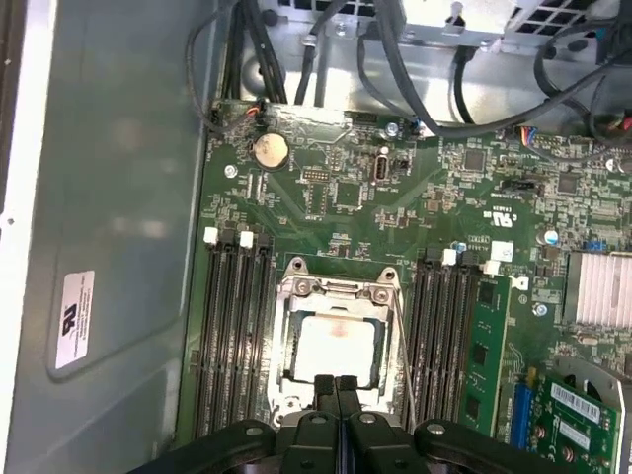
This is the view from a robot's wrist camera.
Tell me whether the thin lever rod at (400, 341) is closer to the camera than the surface at (87, 297). (yes/no) -> No
How far away does the cpu cover at (336, 289) sit from the point where this was shot (mm)? No need to be exact. -> The cpu cover at (336, 289) sits about 230 mm away.
Give me the depth of the surface at (167, 223). Answer in mm. No need to be exact. -> About 199 mm from the camera.
How long would a straight line from the cpu cover at (336, 289) to the thin lever rod at (400, 341) be (mm)? No need to be exact. -> About 50 mm apart.
Taking depth into account, what's the distance between the surface at (539, 233) and the surface at (87, 297) (mm)? No need to be exact. -> My estimate is 238 mm.
Camera distance of the surface at (393, 412) (mm)? No need to be exact. -> I'd estimate 232 mm.
Does the surface at (266, 355) sit beyond the 400 mm mark from the camera? (yes/no) -> No
Is the surface at (539, 233) in excess of 120 mm from the lens? (yes/no) -> Yes
